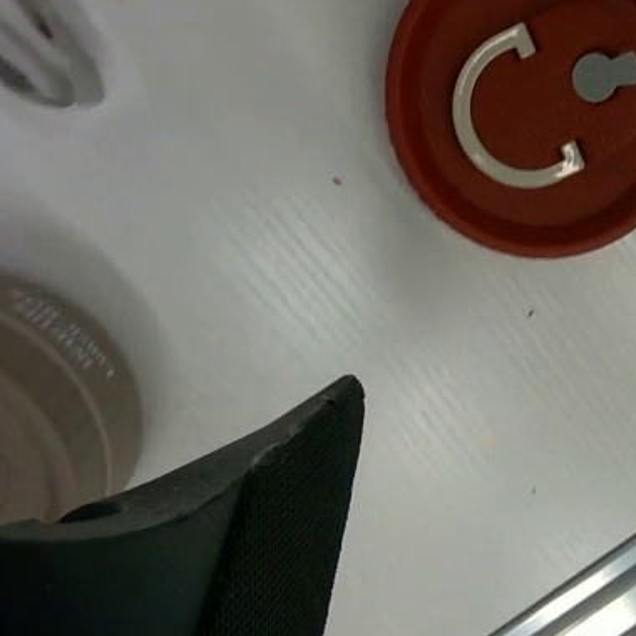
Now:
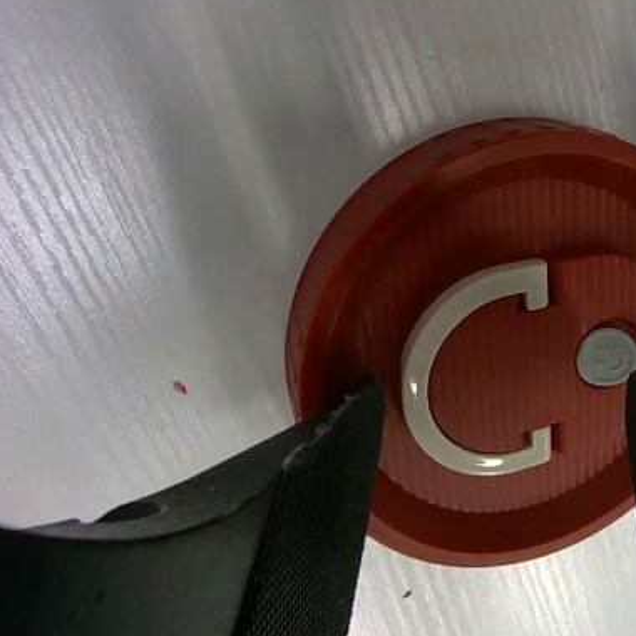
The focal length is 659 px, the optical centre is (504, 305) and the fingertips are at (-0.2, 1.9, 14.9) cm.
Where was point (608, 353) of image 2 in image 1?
[593, 75]
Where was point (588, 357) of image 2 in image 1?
[580, 82]
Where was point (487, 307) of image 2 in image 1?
[492, 64]
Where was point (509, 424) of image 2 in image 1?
[542, 144]
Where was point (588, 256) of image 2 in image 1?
[553, 8]
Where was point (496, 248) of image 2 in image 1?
[487, 26]
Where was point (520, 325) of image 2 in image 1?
[520, 71]
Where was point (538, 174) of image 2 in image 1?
out of view
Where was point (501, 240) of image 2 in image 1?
[488, 19]
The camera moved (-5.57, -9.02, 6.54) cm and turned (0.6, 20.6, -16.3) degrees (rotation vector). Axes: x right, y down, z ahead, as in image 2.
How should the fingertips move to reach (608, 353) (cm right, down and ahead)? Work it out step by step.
In image 1: (593, 75)
Lens distortion: small
Corrected for the turn = (593, 75) rotated by (-0.6, -20.6, 16.3) degrees = (417, 83)
Disparity in y = 83 - 353 = -270 px
Pixels from centre = 83 - 305 = -222 px
Depth = (focal length × move down - pixels from centre × move ahead) / disparity = (659 × (-9.02) - (-222) × 6.54) / (-270) = (-5944.18 - (-1451.88)) / (-270) = -4492.3 / (-270) = 16.6 cm
Right of the camera = (x - centre x) × depth / focal length = (608 - 504) × 16.6 / 659 = 2.6 cm
Down from the camera = (y - centre y) × depth / focal length = (353 - 305) × 16.6 / 659 = 1.2 cm
From the fingertips = (right, down, depth) - fingertips = (2.6, 1.2, 16.6) - (-0.2, 1.9, 14.9) = (2.8, -0.7, 1.7) cm
Between the fingers? no
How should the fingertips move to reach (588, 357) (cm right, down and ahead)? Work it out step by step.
In image 1: (580, 82)
Lens distortion: small
Corrected for the turn = (580, 82) rotated by (-0.6, -20.6, 16.3) degrees = (403, 85)
Disparity in y = 85 - 357 = -272 px
Pixels from centre = 85 - 305 = -220 px
Depth = (focal length × move down - pixels from centre × move ahead) / disparity = (659 × (-9.02) - (-220) × 6.54) / (-272) = (-5944.18 - (-1438.8)) / (-272) = -4505.38 / (-272) = 16.6 cm
Right of the camera = (x - centre x) × depth / focal length = (588 - 504) × 16.6 / 659 = 2.1 cm
Down from the camera = (y - centre y) × depth / focal length = (357 - 305) × 16.6 / 659 = 1.3 cm
From the fingertips = (right, down, depth) - fingertips = (2.1, 1.3, 16.6) - (-0.2, 1.9, 14.9) = (2.3, -0.6, 1.7) cm
Between the fingers? maybe
